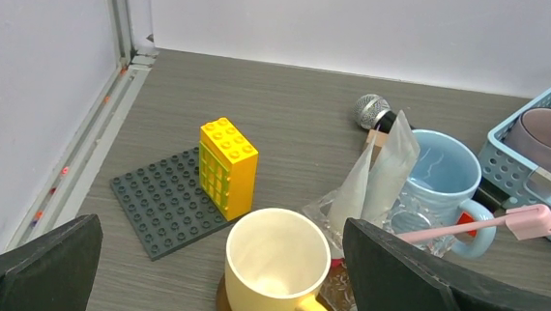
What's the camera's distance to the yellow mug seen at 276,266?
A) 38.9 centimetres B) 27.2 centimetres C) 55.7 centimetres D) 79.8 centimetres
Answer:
A
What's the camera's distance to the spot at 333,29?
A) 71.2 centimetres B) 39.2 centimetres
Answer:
A
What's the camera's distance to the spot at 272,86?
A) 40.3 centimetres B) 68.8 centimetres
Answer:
B
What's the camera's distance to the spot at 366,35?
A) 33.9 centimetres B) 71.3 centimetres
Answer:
B
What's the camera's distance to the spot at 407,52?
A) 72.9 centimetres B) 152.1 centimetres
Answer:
A
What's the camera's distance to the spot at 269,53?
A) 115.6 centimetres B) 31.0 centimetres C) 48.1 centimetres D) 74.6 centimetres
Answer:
D
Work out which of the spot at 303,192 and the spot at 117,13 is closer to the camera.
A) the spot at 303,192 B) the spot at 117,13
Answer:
A
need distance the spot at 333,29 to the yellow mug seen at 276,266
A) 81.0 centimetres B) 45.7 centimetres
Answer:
B
